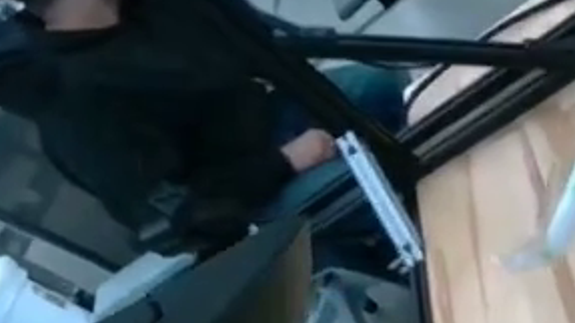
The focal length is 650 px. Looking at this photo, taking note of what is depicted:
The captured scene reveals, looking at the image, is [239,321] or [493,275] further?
[493,275]

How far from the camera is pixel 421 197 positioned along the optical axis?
708 millimetres

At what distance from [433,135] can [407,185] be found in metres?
0.067

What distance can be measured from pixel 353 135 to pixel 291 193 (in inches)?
9.11

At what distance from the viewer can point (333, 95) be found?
0.661 metres

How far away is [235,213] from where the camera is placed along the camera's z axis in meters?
0.838

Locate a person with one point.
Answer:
[121,71]

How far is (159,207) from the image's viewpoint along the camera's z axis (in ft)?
2.614

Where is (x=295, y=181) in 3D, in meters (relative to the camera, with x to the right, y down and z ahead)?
(0.014, 0.027, 0.902)

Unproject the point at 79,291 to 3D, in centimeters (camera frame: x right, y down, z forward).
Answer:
(-97.8, 62.3, 342.1)

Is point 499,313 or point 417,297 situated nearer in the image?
point 499,313

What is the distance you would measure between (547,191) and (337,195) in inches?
11.62

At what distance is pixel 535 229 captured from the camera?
21.93 inches

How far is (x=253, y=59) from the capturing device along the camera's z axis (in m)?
0.631

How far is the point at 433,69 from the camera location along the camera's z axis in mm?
821

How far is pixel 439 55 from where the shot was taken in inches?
24.30

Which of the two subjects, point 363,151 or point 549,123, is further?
point 363,151

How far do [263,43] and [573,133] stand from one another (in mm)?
308
